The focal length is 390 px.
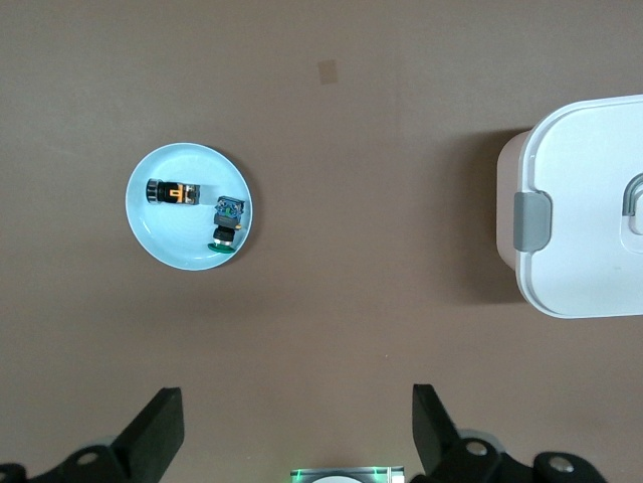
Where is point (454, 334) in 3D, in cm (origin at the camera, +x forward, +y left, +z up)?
(61.3, -20.5, -14.0)

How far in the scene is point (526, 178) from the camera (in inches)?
16.27

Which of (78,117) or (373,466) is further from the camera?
(373,466)

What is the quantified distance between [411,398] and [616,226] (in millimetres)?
392

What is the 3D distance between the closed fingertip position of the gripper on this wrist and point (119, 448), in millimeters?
72

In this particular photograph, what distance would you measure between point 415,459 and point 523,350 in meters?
0.262

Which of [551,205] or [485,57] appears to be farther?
[485,57]

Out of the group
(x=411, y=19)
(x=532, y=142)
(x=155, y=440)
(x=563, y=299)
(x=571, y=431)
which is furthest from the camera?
(x=571, y=431)

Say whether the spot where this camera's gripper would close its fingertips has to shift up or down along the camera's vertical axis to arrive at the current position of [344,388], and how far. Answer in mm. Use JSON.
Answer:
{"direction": "down", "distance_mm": 173}

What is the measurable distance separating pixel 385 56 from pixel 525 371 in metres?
0.529

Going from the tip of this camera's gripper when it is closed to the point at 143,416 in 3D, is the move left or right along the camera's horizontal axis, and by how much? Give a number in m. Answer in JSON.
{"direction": "left", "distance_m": 0.049}

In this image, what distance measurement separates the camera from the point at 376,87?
0.535 meters

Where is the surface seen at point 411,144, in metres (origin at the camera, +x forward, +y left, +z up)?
(0.552, -0.123, 0.144)

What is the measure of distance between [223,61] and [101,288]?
1.288 ft

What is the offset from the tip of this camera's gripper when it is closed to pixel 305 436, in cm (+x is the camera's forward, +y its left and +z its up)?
(49.7, 2.2, -26.2)

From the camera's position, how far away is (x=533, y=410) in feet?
2.095

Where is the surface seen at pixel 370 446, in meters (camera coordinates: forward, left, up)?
(0.662, -0.078, -0.342)

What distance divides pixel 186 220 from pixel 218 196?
62mm

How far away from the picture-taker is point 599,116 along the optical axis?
391 mm

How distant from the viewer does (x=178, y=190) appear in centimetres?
53.5

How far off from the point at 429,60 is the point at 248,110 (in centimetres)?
25.8

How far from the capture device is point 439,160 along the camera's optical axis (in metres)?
0.555

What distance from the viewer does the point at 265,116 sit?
54.8 cm

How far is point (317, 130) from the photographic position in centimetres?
55.1

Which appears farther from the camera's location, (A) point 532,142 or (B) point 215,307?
(B) point 215,307

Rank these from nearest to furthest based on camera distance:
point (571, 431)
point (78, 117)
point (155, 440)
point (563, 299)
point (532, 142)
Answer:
1. point (155, 440)
2. point (532, 142)
3. point (563, 299)
4. point (78, 117)
5. point (571, 431)

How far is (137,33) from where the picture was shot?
528 millimetres
